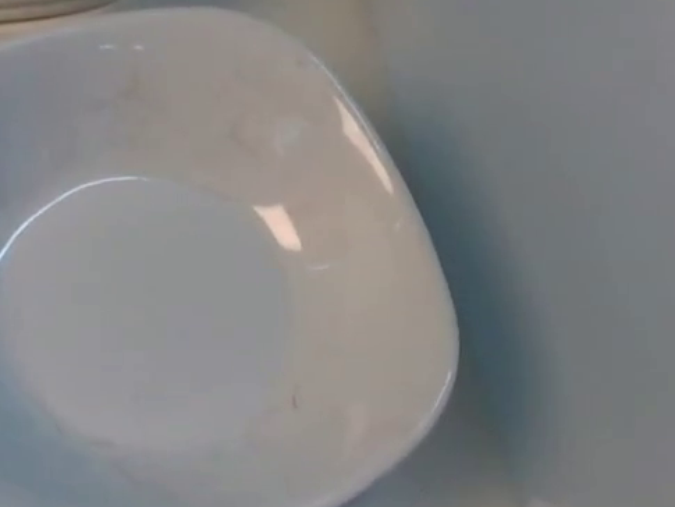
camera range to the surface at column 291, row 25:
38.3 cm
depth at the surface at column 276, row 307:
29.7 cm
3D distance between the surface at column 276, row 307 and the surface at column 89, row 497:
6.4 cm
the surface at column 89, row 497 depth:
26.1 cm
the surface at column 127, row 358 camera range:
28.4 cm
